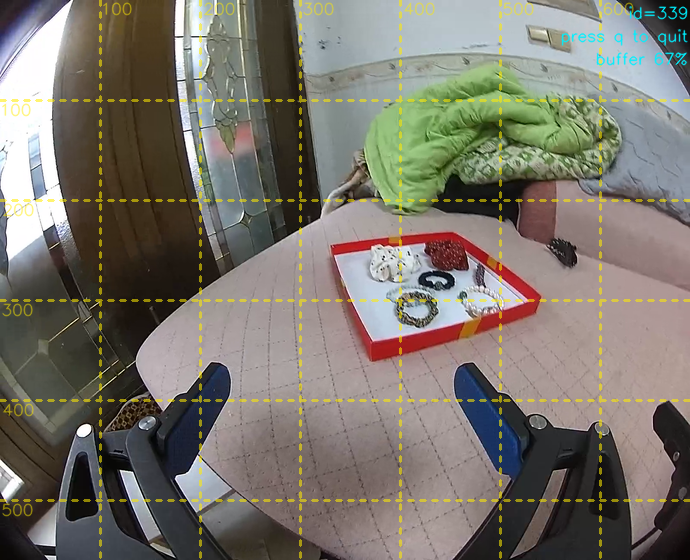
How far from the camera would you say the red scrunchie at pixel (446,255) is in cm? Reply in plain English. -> About 41.3 centimeters.
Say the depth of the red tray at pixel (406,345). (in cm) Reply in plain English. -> Roughly 27.5 centimeters.
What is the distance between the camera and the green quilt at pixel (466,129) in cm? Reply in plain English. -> 59.9 centimeters, roughly.
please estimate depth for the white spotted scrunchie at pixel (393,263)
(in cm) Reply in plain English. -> Somewhere near 38.5 centimeters.
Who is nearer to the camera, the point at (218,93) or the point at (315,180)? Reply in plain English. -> The point at (218,93), I think.
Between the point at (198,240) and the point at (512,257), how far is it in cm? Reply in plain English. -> Around 87.3 centimeters, point to point.
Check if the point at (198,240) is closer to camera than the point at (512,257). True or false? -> False.
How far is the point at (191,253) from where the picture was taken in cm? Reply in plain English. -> The point at (191,253) sits about 74.6 centimeters away.
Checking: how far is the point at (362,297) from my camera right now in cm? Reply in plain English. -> That's 37.9 centimeters.
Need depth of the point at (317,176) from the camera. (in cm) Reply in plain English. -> Depth: 112.7 centimeters.
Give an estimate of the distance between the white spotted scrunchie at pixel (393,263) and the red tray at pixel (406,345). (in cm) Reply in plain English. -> Best guess: 14.8 centimeters.
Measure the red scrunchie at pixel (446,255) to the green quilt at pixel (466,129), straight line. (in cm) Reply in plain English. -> I'd say 47.7 centimeters.
